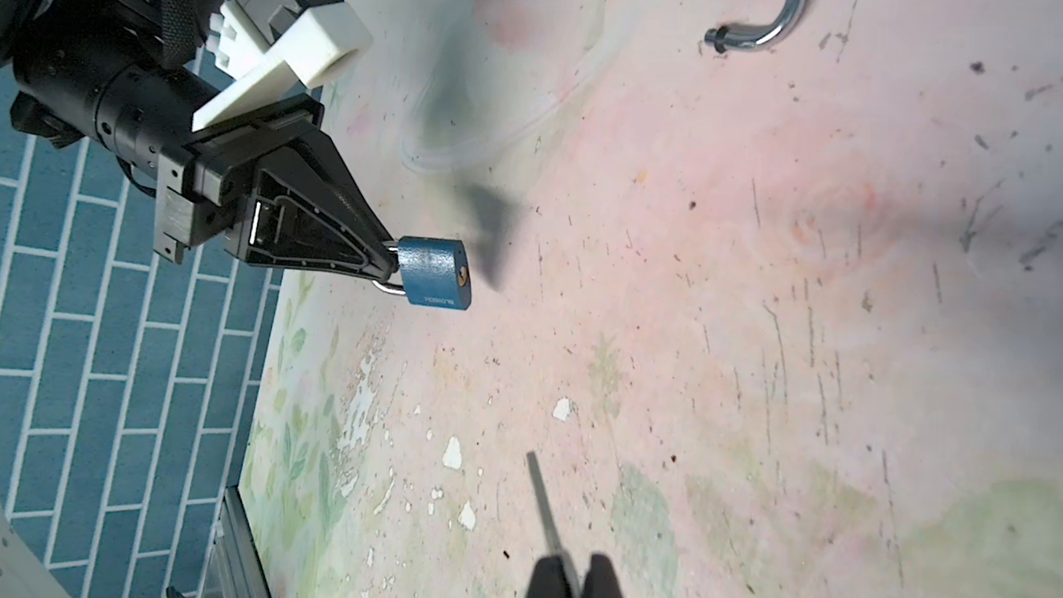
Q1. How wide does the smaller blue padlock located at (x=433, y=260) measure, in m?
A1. My estimate is 0.036 m.

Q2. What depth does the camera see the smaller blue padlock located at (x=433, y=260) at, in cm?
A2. The depth is 27.4 cm.

